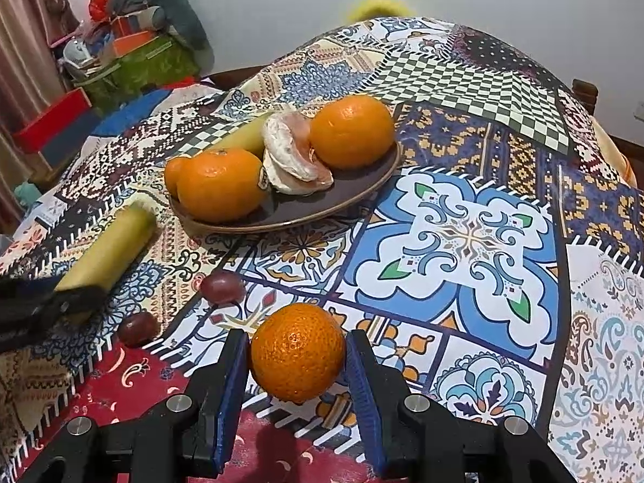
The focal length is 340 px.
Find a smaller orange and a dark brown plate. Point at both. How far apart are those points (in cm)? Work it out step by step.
Smaller orange: at (174, 167), depth ≈ 24.5 cm
Dark brown plate: at (280, 211), depth ≈ 24.0 cm
Offset across the image ≈ 9.1 cm
Depth offset = 24.5 - 24.0 = 0.5 cm
Distance = √(offset across the image² + depth offset²) = √(9.1² + 0.5²) = 9.1 cm
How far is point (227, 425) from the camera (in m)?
0.075
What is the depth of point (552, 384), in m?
0.127
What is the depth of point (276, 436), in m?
0.138
